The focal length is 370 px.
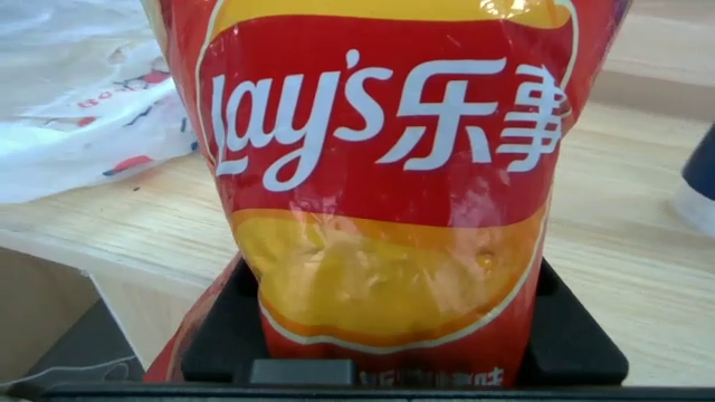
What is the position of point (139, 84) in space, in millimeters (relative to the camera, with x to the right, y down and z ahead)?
(-212, -117, 356)

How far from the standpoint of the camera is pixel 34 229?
0.709 feet

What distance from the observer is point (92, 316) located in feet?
3.734

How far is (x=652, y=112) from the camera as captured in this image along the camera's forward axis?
0.424m

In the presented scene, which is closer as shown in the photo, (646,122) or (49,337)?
(646,122)

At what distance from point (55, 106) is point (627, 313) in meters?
0.451

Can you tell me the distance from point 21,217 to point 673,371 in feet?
1.226

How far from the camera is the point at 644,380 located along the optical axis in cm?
18.4

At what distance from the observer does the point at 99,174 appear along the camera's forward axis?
0.239m

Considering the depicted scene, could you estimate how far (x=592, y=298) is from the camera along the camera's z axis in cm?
21.6

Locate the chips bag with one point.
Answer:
(385,179)

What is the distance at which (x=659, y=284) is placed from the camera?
0.230m

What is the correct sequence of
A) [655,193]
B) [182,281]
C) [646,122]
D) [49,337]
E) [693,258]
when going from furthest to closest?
[49,337] > [646,122] > [655,193] > [693,258] > [182,281]

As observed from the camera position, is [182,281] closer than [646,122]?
Yes

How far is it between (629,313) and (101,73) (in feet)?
1.612

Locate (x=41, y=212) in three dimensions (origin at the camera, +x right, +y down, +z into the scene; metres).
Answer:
(-0.194, 0.005, 0.225)

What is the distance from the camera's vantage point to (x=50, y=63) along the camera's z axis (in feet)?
1.199

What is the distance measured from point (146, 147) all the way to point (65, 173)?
50 millimetres
